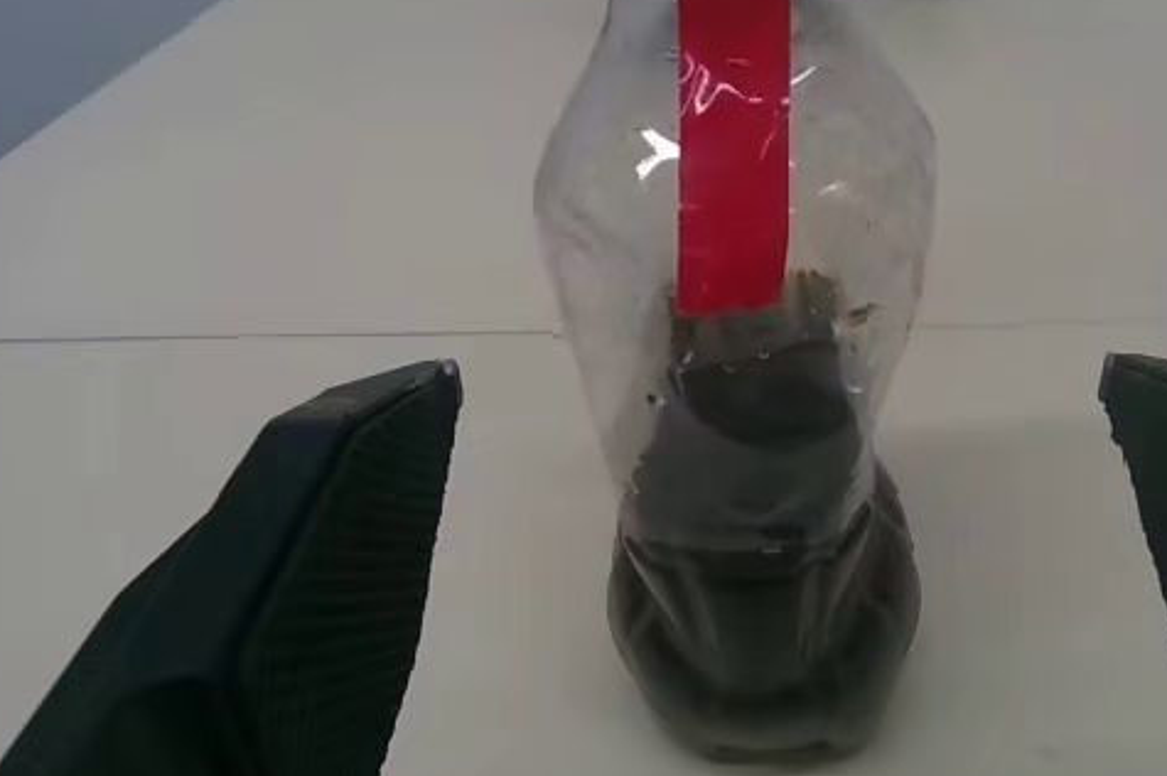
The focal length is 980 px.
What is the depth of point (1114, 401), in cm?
9.9
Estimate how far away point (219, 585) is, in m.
0.061
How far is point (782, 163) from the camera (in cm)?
11.0
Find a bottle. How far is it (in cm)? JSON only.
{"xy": [735, 185], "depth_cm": 11.0}
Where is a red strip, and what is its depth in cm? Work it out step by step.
Position in the image: (735, 15)
Opposite edges: (681, 144), (787, 144)
Size in the image = 787 - 681 = 106 px
Physical size ≈ 1.2 cm
Depth = focal length × physical size / size in the image = 980 × 1.2 / 106 = 11.1 cm
